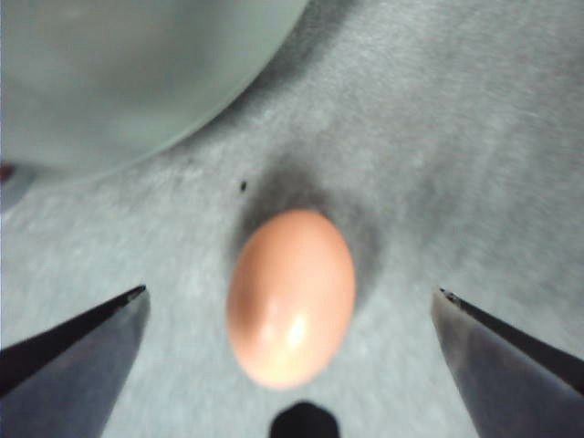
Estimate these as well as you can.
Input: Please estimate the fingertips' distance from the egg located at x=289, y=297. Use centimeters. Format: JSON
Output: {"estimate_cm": 0.7}
